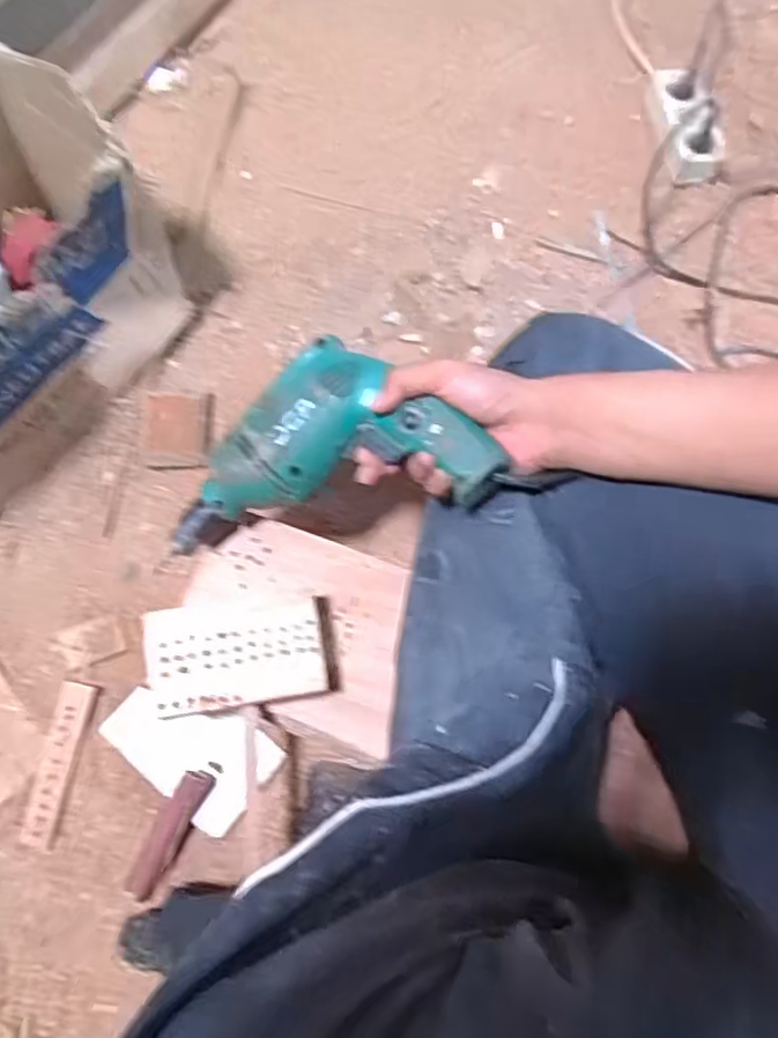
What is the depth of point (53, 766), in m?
0.583
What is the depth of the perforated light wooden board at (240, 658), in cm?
54.6
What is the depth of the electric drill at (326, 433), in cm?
54.0
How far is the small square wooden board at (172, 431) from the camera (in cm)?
71.8
